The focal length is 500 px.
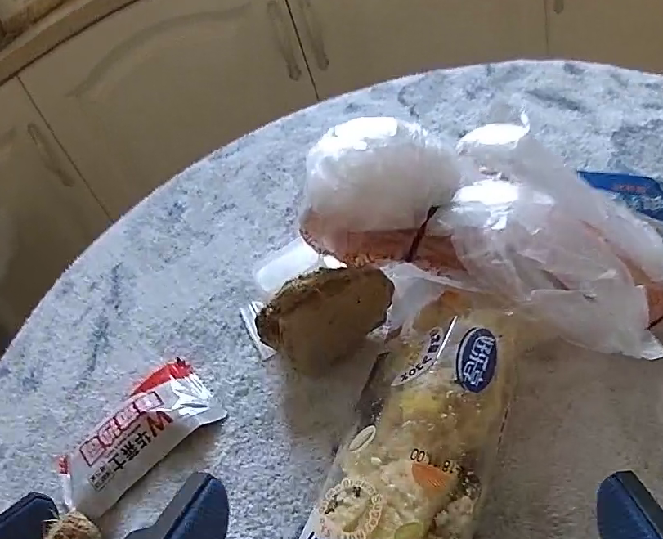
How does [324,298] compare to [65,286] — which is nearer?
[324,298]

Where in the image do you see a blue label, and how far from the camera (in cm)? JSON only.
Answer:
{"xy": [477, 360], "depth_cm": 12.0}

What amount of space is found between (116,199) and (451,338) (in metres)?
0.805

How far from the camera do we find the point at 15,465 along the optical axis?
0.178 m

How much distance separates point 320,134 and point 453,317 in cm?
16.3

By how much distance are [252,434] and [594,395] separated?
10.6cm

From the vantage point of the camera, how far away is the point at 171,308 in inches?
8.15

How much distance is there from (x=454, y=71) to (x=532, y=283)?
0.201 m

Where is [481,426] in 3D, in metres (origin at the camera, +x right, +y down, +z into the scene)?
(0.036, 0.037, 0.113)

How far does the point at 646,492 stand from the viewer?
0.261 ft

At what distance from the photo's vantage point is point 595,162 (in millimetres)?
192

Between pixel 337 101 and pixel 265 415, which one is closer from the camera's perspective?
pixel 265 415

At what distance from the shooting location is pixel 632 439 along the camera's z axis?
0.115m

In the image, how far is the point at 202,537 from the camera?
3.74 inches

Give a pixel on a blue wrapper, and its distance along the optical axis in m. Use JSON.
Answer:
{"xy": [650, 197], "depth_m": 0.155}

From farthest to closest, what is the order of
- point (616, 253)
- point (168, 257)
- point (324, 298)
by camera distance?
point (168, 257), point (324, 298), point (616, 253)

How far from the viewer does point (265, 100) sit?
75.1 centimetres

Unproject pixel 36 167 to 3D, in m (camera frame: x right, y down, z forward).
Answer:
(-0.490, -0.181, 0.722)

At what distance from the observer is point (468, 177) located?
132 mm
